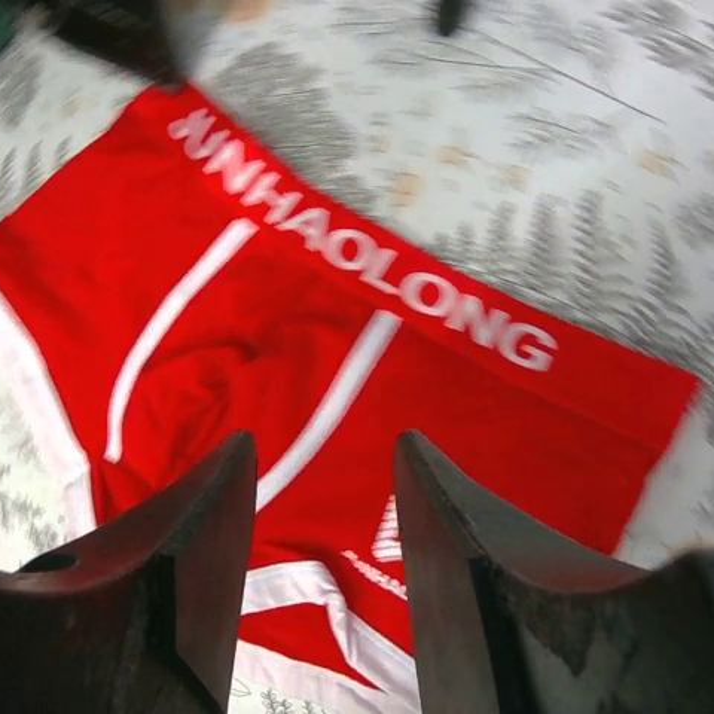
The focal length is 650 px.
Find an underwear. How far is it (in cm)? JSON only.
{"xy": [201, 305], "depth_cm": 33.1}
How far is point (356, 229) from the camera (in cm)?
31.3
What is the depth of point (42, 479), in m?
0.356
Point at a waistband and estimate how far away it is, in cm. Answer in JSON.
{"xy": [625, 390], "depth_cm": 27.4}
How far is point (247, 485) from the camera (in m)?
0.132
